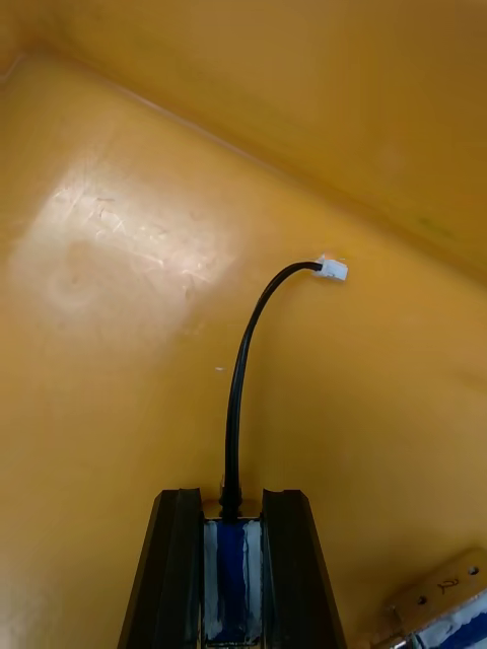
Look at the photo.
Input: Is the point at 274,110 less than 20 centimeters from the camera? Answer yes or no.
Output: Yes
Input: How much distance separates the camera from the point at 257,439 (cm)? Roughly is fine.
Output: 11 centimeters
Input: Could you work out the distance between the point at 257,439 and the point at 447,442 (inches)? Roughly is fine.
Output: 2 inches
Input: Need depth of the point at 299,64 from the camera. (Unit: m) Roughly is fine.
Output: 0.08 meters
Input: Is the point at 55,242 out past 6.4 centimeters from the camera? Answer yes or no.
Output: Yes
